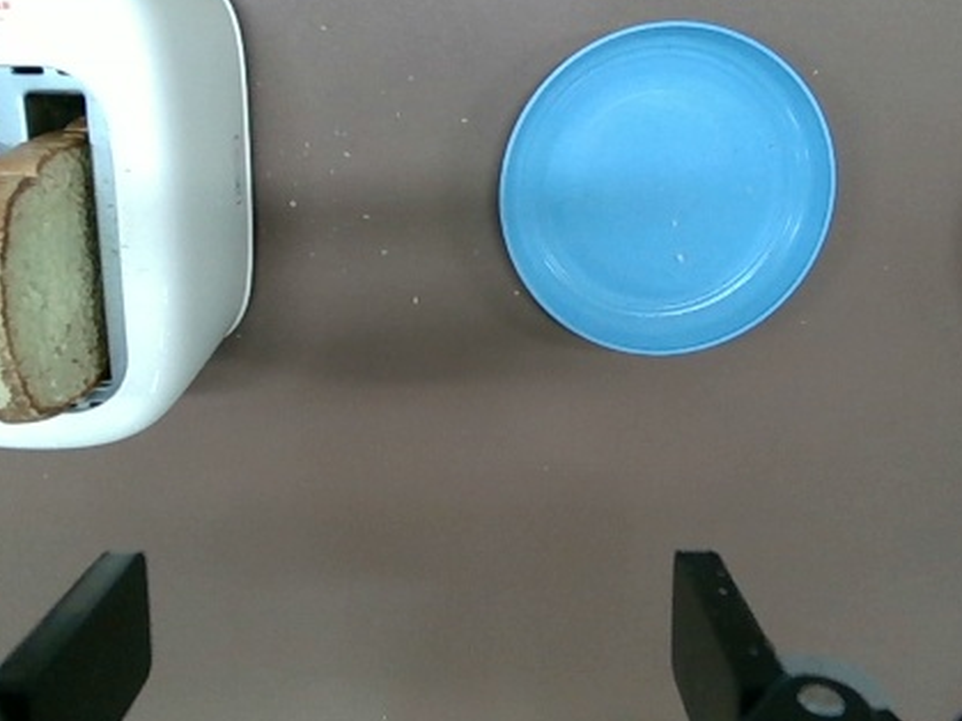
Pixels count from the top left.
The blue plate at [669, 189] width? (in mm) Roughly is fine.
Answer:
About 199 millimetres
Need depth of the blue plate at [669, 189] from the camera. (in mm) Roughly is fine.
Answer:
About 540 millimetres
